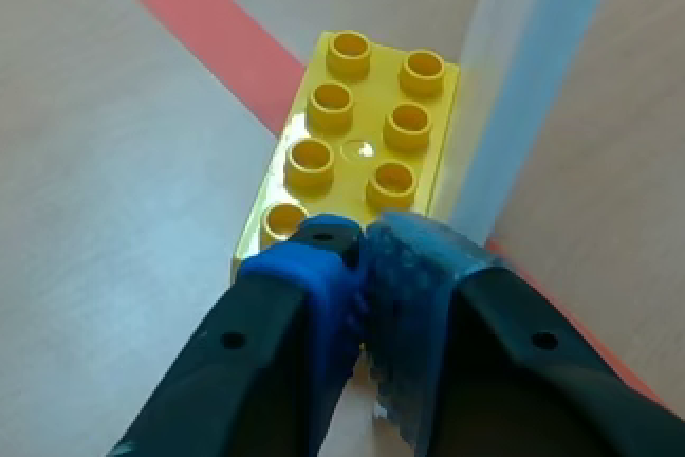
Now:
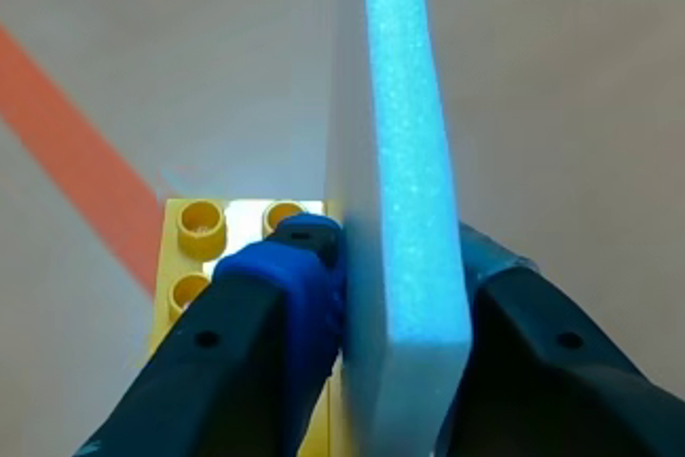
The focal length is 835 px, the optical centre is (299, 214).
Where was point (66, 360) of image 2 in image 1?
[88, 82]
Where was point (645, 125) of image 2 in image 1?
out of view
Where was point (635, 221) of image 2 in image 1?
[650, 3]
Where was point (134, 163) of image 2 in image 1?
out of view
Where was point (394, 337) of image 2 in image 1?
moved
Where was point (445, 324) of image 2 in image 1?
moved
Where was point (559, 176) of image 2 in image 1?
out of view
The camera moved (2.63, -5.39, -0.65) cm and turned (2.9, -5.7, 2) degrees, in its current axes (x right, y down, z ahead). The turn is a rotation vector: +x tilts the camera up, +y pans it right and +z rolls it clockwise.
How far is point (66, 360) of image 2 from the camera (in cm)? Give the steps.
Same point in image 1: (88, 82)
Lens distortion: small
Corrected for the turn = (88, 82) rotated by (-2.9, 5.7, -2) degrees = (172, 133)
Parallax in y = 133 - 360 = -227 px
Pixels from centre = 133 - 214 = -81 px
Depth = (focal length × move down - pixels from centre × move ahead) / parallax = (835 × (-5.39) - (-81) × (-0.65)) / (-227) = (-4500.65 - 52.65) / (-227) = -4553.3 / (-227) = 20.1 cm
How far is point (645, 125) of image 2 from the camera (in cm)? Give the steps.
Same point in image 1: out of view, so can't triangulate
Depth ≈ 25.5 cm
